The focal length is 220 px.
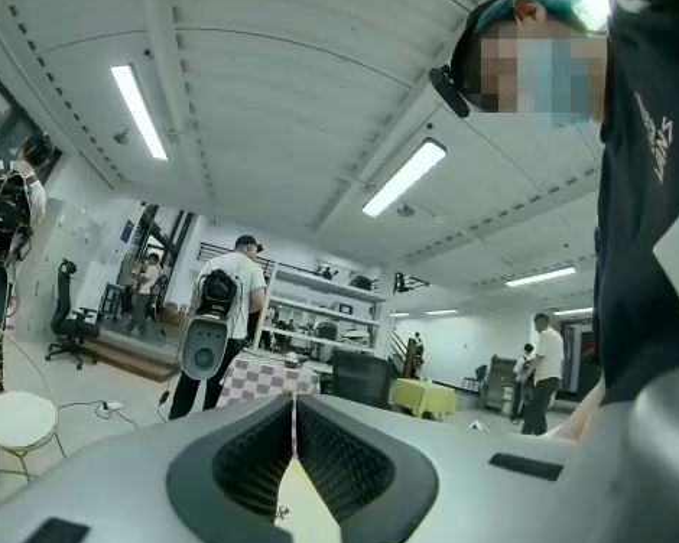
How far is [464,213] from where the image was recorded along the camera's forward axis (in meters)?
2.917

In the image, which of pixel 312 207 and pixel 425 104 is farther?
pixel 312 207

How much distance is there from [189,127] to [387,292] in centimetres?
422.4

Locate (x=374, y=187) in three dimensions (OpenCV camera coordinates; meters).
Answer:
(0.449, -1.032, 2.655)

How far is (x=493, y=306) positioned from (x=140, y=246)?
964.0 cm

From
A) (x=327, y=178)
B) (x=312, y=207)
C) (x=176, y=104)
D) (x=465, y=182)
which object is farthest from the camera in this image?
(x=312, y=207)

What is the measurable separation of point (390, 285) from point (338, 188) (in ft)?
7.821

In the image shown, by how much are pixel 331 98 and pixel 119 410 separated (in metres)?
3.247

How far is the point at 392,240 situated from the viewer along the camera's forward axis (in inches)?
160.02

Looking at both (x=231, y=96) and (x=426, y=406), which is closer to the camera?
(x=231, y=96)

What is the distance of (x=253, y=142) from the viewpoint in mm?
2213

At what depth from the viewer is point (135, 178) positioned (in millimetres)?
2761

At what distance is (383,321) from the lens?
397.1 cm

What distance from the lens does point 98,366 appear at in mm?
1462

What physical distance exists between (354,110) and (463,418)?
5.315 meters

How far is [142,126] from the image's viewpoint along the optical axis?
139.5 centimetres

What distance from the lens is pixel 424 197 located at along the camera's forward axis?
9.231ft

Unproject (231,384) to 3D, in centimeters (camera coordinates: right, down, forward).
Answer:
(-69.4, 75.8, 121.3)

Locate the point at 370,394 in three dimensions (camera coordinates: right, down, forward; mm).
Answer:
(267, 939, 1547)

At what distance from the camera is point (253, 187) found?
3.040 meters

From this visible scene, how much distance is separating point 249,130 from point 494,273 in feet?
16.697

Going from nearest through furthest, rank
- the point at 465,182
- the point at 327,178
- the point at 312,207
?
1. the point at 465,182
2. the point at 327,178
3. the point at 312,207

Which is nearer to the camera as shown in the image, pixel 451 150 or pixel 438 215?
pixel 451 150
